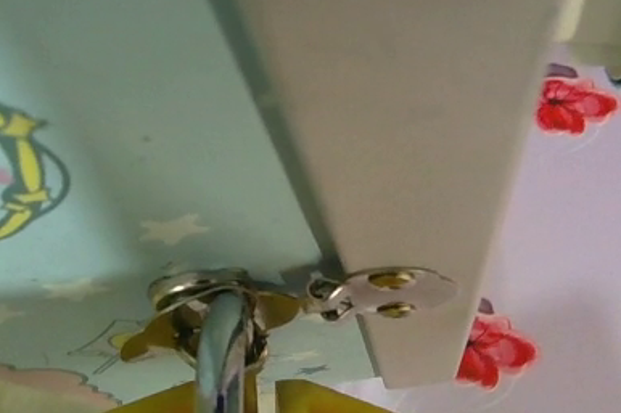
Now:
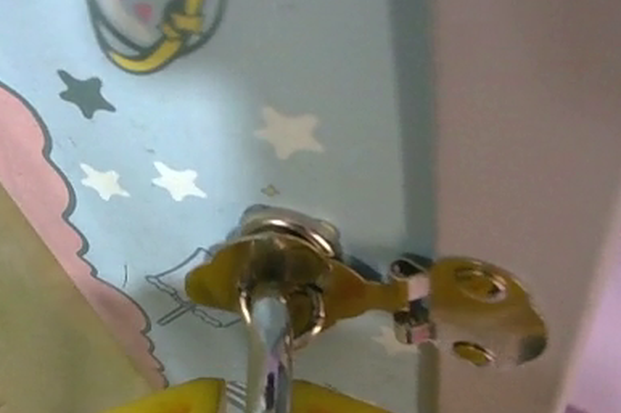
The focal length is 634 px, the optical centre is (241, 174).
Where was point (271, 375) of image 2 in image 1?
moved
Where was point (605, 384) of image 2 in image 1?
[501, 269]
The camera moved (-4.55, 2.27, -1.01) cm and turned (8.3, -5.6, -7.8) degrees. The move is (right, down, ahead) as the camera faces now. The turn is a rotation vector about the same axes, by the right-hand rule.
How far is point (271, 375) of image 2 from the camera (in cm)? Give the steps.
Same point in image 1: it moved, so can't triangulate
Depth ≈ 7.3 cm
